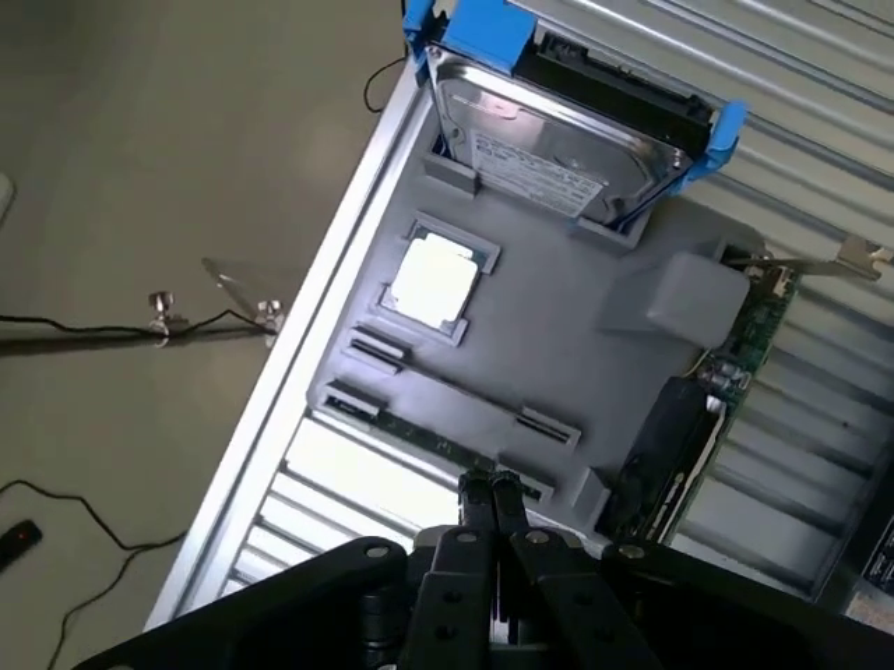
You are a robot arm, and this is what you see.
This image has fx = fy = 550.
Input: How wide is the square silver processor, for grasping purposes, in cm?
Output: Looks like 4 cm.
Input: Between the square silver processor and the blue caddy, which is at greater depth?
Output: Looks like the square silver processor.
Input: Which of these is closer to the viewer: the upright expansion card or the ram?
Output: That would be the upright expansion card.
